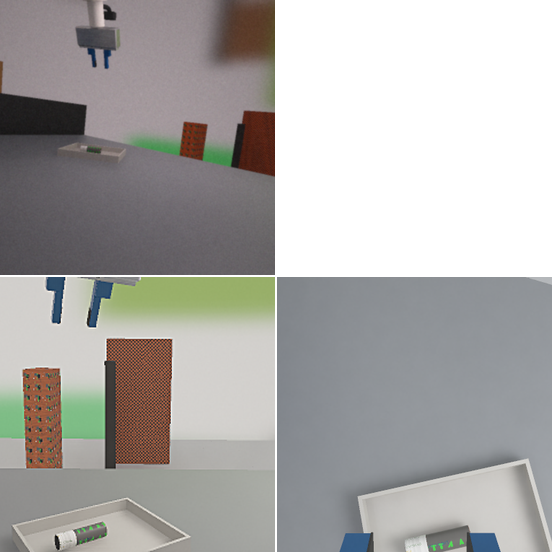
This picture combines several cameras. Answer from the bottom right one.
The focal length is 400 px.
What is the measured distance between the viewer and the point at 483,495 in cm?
44.3

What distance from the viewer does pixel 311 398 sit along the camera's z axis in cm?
48.9

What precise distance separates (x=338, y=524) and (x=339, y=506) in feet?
0.062

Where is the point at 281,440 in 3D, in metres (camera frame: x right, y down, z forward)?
(-0.159, 0.032, 0.479)

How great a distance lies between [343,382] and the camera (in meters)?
0.490

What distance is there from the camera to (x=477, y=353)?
19.14 inches

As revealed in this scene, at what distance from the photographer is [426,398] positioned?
47.7 cm

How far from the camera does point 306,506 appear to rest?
18.04 inches

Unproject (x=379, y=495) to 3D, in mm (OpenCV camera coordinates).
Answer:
(-38, 90, 441)

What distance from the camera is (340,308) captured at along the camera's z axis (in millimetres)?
515

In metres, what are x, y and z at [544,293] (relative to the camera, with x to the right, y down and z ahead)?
(0.165, -0.153, 0.498)

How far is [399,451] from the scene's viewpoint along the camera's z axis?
46.5 cm

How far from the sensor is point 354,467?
465mm
